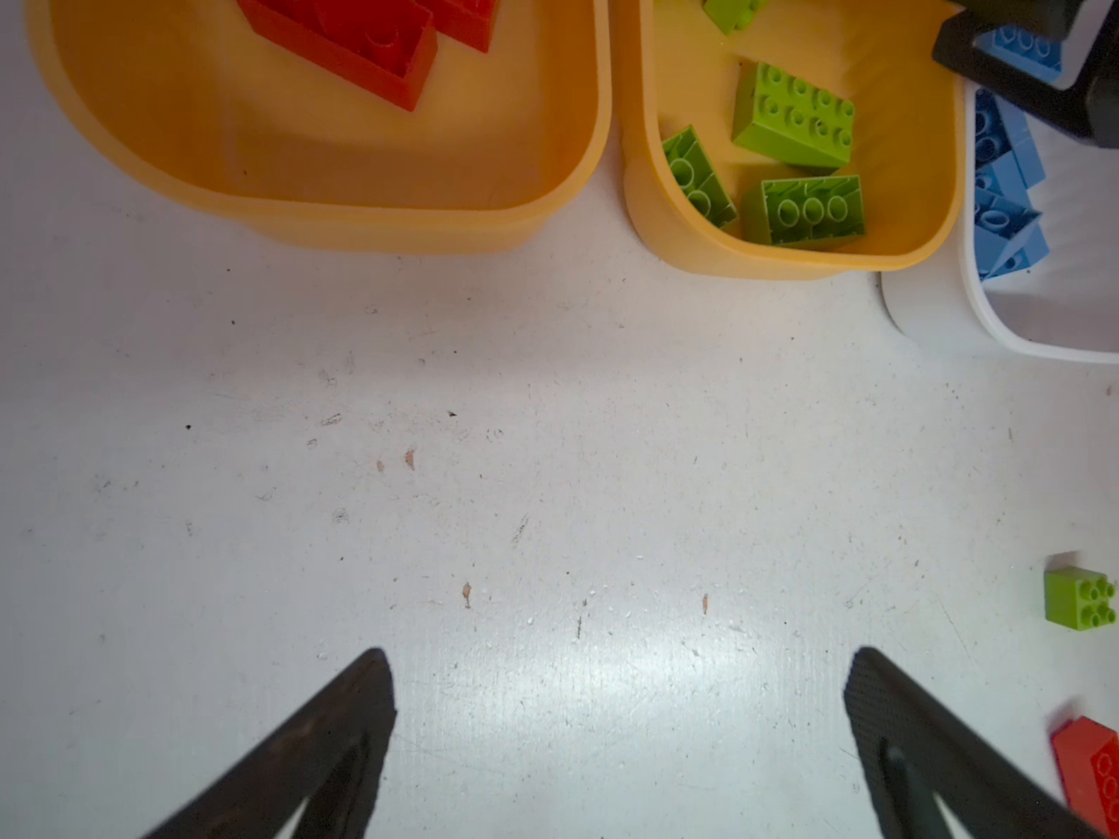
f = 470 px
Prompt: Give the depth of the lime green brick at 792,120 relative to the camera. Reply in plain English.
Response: It's roughly 242 mm from the lens.

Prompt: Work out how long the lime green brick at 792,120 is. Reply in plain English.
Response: It's about 68 mm long.

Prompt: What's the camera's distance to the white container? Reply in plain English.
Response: Depth: 298 mm.

